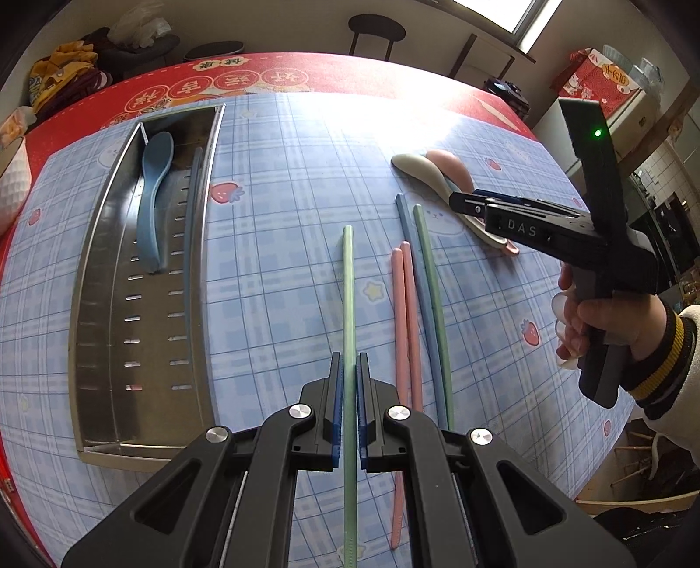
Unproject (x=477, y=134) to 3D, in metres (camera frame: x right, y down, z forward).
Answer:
(0.211, -0.255, 0.350)

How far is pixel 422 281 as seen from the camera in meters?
0.200

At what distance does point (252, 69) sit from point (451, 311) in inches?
17.58

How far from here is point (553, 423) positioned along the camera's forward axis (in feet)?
0.600

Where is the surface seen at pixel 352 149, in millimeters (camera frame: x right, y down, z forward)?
(5, -146, 251)

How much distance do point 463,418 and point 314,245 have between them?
0.170 meters

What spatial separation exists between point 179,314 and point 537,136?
2.099 metres

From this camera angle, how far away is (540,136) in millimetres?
1260

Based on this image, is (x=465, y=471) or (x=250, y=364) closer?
(x=465, y=471)

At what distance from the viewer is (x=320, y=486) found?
132 mm

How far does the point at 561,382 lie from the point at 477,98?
1.981 ft

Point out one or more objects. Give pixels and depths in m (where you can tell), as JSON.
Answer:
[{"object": "blue chopstick", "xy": [190, 245]}, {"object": "green chopstick", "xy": [348, 289], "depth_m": 0.156}, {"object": "blue spoon", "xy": [151, 197], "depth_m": 0.157}, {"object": "steel utensil tray", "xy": [99, 315]}]

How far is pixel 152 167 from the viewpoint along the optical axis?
0.173m

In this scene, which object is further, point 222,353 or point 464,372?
point 464,372

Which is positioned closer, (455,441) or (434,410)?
(455,441)

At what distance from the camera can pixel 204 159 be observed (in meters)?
0.158

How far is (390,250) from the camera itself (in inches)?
8.27

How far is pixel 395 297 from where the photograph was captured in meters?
0.191
